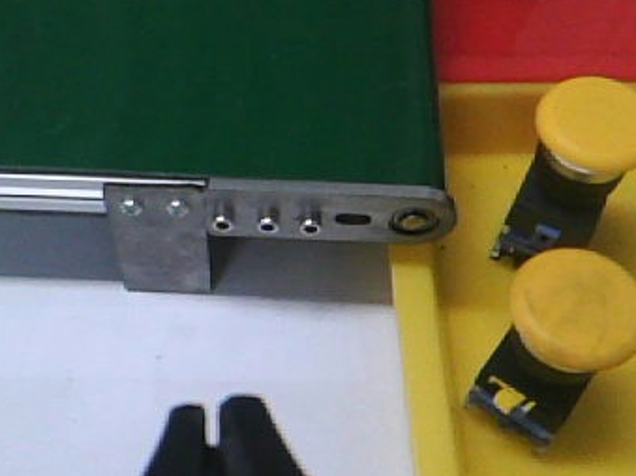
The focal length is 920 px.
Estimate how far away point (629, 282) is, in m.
0.266
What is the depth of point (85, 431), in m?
0.329
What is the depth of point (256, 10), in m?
0.337
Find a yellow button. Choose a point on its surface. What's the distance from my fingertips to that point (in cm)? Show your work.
Where the fingertips would meet: at (233, 475), depth ≈ 11.7 cm
Yellow button: at (580, 313), depth ≈ 26.1 cm
Ahead = object depth - fingertip depth = 26.1 - 11.7 = 14.4 cm
Right of the fingertips ≈ 10.1 cm
Down from the fingertips ≈ -0.6 cm
Total distance = sqrt(ahead^2 + right^2 + down^2) = sqrt(14.4^2 + 10.1^2 + (-0.6)^2) = 17.6 cm
